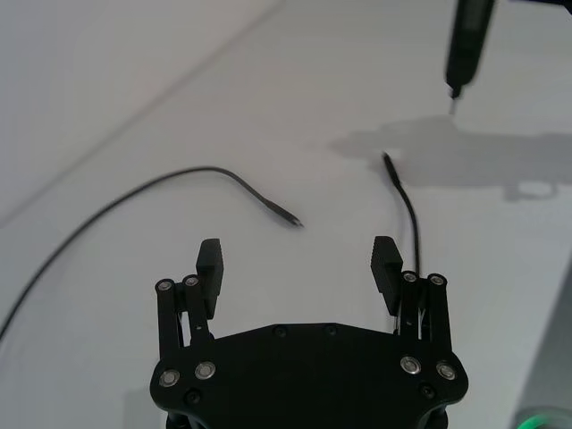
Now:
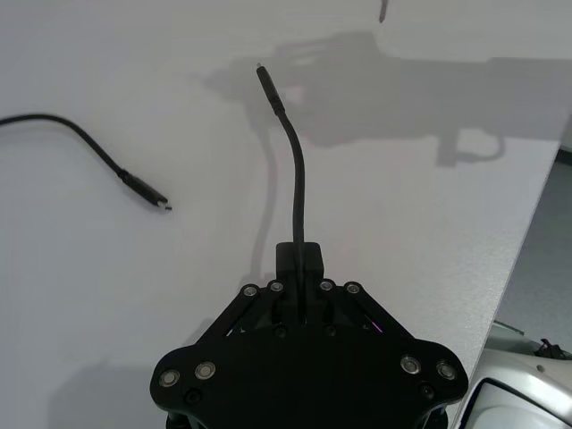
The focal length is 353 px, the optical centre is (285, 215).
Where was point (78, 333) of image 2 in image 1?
[241, 302]
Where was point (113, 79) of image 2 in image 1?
[255, 145]
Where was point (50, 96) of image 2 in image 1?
[214, 156]
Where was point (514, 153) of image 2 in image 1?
[567, 195]
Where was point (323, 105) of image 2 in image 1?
[409, 163]
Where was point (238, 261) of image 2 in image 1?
[352, 263]
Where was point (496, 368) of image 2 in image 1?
out of view
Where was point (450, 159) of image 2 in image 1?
[513, 199]
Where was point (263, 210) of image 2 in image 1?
[368, 231]
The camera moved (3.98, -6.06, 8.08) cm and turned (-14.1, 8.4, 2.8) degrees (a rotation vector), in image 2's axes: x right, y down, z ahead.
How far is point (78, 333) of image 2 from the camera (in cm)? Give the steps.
In image 1: (241, 302)
Lens distortion: small
Corrected for the turn = (241, 302) rotated by (14.1, -8.4, -2.8) degrees = (191, 218)
Parallax in y = 218 - 333 = -115 px
Pixels from centre = 218 - 215 = 3 px
Depth = (focal length * move down - pixels from centre * move ahead) / parallax = (353 * (-6.06) - 3 * 8.08) / (-115) = (-2139.18 - 24.24) / (-115) = -2163.42 / (-115) = 18.8 cm
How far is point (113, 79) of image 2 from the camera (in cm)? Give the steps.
In image 1: (255, 145)
Lens distortion: small
Corrected for the turn = (255, 145) rotated by (14.1, -8.4, -2.8) degrees = (191, 48)
Parallax in x = 191 - 113 = 78 px
Pixels from centre = 191 - 285 = -94 px
Depth = (focal length * move right - pixels from centre * move ahead) / parallax = (353 * 3.98 - (-94) * 8.08) / 78 = (1404.94 - (-759.52)) / 78 = 2164.46 / 78 = 27.7 cm
